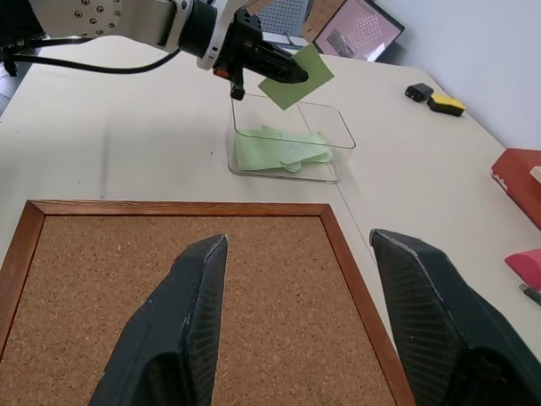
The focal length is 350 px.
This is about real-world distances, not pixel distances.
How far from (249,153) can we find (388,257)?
1.142 feet

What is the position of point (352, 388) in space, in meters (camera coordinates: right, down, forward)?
(0.060, 0.136, 0.253)

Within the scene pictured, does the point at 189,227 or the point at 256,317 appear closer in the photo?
the point at 256,317

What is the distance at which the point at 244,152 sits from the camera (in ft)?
1.395

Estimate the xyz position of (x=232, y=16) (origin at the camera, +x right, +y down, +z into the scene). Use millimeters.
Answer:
(-35, -173, 324)

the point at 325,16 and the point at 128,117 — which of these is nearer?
the point at 128,117

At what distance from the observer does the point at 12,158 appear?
13.84 inches

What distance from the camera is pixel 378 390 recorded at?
0.842 ft

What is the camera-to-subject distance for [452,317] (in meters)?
0.063

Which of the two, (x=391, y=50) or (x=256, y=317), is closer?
(x=256, y=317)

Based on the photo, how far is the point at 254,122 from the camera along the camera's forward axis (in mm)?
504

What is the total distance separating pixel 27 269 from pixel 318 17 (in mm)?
1140

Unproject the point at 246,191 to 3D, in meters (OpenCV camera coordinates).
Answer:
(-0.027, -0.012, 0.393)

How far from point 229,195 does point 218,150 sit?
7.9cm

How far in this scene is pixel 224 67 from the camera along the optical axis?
363mm

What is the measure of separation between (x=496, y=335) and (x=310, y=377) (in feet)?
0.715

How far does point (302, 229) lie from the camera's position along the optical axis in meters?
0.356

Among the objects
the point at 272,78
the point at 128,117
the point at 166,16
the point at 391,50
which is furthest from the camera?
the point at 391,50

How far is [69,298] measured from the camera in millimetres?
251

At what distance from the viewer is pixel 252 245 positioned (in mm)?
326

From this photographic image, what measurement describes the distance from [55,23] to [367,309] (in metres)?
0.349

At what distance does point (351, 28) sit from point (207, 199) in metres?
0.879

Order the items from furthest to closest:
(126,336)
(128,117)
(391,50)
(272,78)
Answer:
(391,50), (128,117), (272,78), (126,336)
